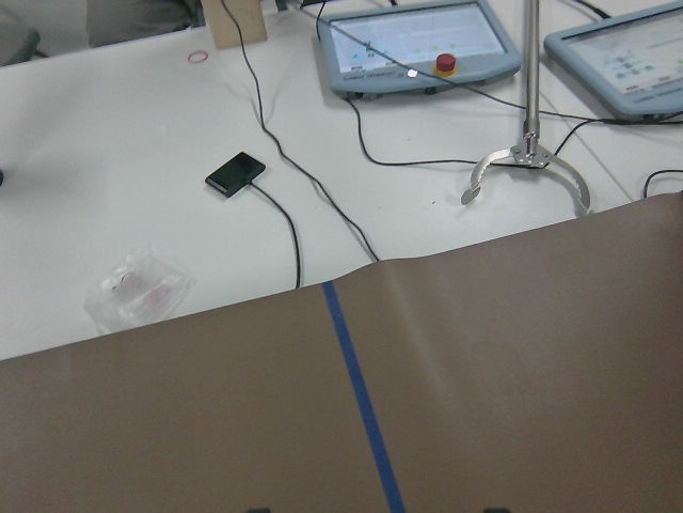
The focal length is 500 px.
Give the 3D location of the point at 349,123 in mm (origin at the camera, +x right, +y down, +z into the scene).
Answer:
(11, -194, 712)

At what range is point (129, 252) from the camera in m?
0.584

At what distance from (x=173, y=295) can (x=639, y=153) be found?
0.586 m

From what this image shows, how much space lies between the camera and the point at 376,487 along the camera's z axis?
31.6 cm

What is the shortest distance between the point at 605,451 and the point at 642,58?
24.75 inches

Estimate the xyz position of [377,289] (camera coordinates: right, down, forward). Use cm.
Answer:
(3.0, 2.5, 41.3)

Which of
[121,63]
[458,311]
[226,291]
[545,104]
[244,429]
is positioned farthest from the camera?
[121,63]

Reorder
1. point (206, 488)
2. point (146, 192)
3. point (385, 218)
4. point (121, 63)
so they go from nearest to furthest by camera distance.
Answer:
point (206, 488), point (385, 218), point (146, 192), point (121, 63)

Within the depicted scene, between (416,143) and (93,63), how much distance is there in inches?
23.92

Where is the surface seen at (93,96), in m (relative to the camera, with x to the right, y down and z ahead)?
(-0.406, -0.264, 0.808)

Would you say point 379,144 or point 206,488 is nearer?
point 206,488

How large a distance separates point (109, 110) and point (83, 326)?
417 mm

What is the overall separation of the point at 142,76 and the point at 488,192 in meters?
0.611

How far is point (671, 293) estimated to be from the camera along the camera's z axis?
0.392 m

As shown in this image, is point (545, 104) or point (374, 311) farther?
point (545, 104)

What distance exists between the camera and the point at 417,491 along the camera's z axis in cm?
31.2

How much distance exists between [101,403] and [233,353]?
0.104 m

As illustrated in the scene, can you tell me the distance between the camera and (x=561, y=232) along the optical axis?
44.2 cm

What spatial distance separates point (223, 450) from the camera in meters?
0.342

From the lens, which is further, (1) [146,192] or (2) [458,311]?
(1) [146,192]

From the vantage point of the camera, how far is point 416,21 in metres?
0.799

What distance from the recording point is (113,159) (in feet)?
2.304

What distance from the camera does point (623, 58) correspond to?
716mm
